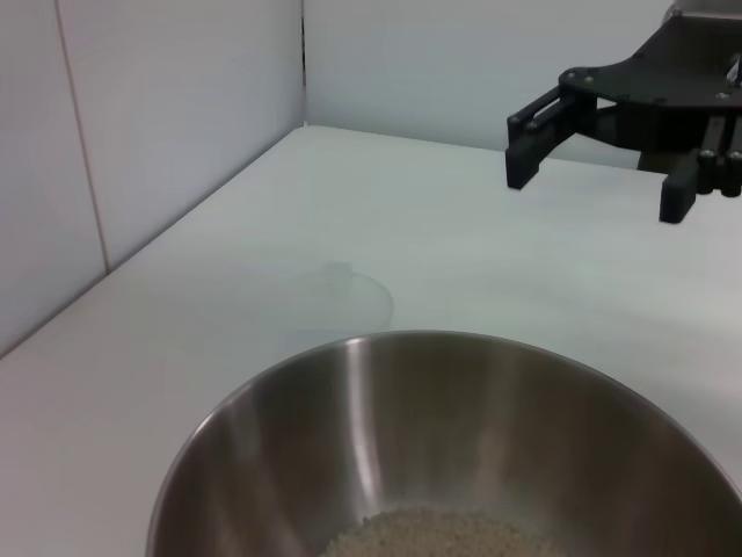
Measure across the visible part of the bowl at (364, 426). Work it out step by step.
Physical size ≈ 20.4 cm
Edges: (186, 444), (697, 444)
Size in pixels = 697 - 186 = 511 px
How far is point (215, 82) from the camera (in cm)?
65.5
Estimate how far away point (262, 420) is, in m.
0.310
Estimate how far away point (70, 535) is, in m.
0.355
